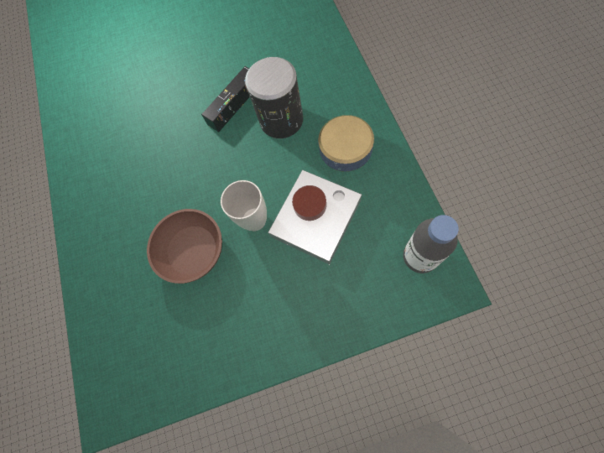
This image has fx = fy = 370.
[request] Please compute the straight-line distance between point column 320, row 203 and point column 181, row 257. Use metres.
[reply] 0.228 m
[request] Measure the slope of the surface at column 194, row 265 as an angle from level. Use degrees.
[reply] 0°
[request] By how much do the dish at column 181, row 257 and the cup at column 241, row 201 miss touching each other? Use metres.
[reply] 0.026 m
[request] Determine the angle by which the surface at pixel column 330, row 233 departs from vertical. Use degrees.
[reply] 90°
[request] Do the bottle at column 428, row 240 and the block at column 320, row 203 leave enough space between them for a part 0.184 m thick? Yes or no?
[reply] no
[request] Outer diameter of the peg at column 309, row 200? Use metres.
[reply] 0.049 m
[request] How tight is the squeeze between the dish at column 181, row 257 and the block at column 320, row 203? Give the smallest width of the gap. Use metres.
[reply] 0.068 m
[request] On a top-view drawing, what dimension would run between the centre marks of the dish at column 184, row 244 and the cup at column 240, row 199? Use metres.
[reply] 0.107 m
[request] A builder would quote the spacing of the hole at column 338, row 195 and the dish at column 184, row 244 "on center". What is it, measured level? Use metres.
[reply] 0.238 m
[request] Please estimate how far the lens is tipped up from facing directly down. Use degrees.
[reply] 19°
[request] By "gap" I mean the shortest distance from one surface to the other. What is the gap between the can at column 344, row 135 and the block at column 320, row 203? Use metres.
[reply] 0.029 m
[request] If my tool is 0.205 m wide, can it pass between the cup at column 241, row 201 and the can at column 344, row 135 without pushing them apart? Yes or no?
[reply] no
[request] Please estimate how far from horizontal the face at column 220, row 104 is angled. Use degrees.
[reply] 1°
